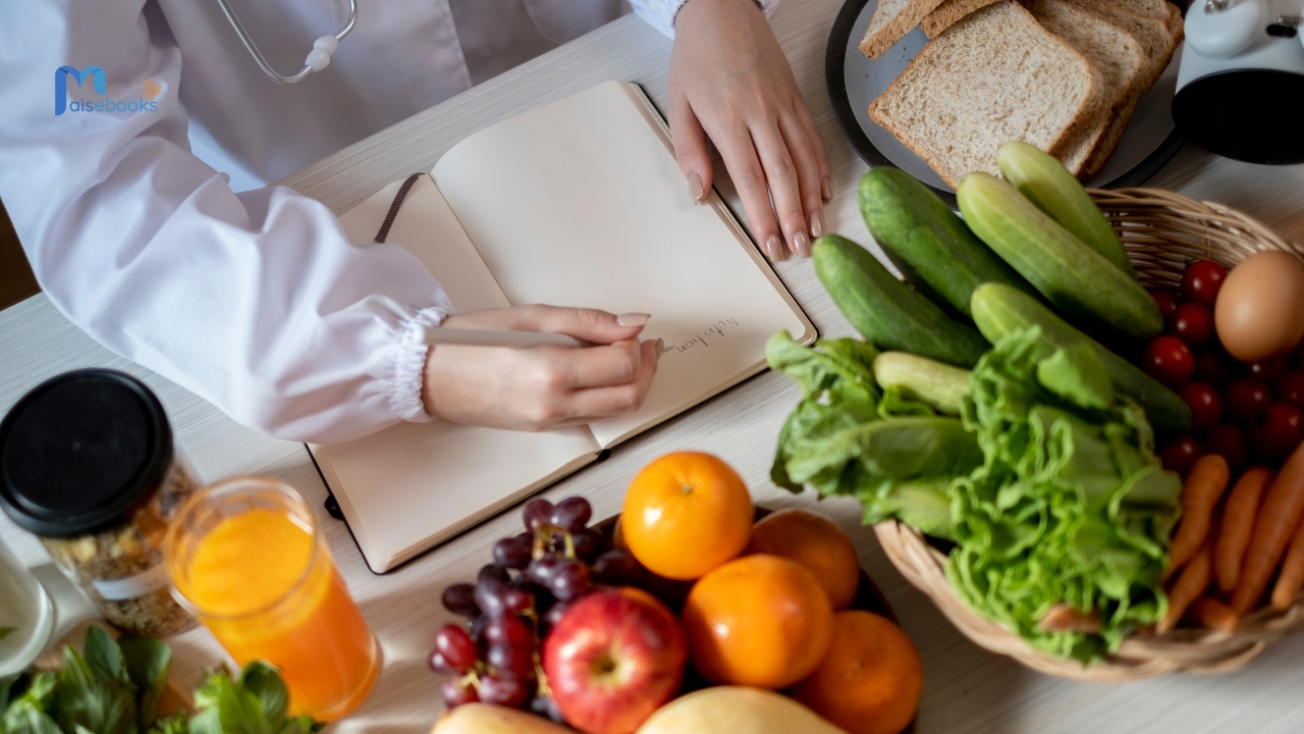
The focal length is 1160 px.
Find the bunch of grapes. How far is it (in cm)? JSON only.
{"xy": [525, 607], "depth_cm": 54.8}
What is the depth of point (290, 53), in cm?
93.1
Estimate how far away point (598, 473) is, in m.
0.70
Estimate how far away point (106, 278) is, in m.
0.71
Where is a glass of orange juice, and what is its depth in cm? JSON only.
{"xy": [274, 591], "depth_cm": 55.2}
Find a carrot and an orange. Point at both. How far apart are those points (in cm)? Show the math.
Carrot: pixel (1239, 525), depth ~ 51.8 cm
Orange: pixel (758, 622), depth ~ 50.9 cm
Difference in the image plane ~ 21.9 cm
Depth difference = 51.8 - 50.9 = 0.9 cm
Straight-line distance = sqrt(difference in the image plane**2 + depth difference**2) = sqrt(21.9**2 + 0.9**2) = 21.9 cm
